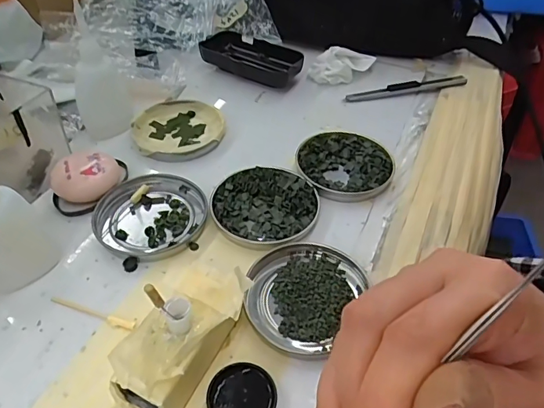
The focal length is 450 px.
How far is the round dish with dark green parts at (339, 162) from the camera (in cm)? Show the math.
Endpoints: (296, 166), (394, 166)
True span ≈ 8.1 cm
Apparent span = 394 - 296 = 98 px
Depth = focal length * true span / apparent span = 450 * 8.1 / 98 = 37.2 cm
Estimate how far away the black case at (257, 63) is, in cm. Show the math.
Endpoints: (199, 42), (299, 73)
True span ≈ 11.1 cm
Apparent span = sqrt((299 - 199)^2 + (73 - 42)^2) = 105 px
Depth = focal length * true span / apparent span = 450 * 11.1 / 105 = 47.6 cm
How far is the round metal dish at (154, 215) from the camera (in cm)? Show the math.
Endpoints: (91, 217), (207, 217)
True span ≈ 8.4 cm
Apparent span = 207 - 91 = 116 px
Depth = focal length * true span / apparent span = 450 * 8.4 / 116 = 32.6 cm
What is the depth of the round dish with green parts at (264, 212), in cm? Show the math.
Endpoints: (209, 207), (319, 207)
True span ≈ 8.2 cm
Apparent span = 319 - 209 = 110 px
Depth = focal length * true span / apparent span = 450 * 8.2 / 110 = 33.5 cm
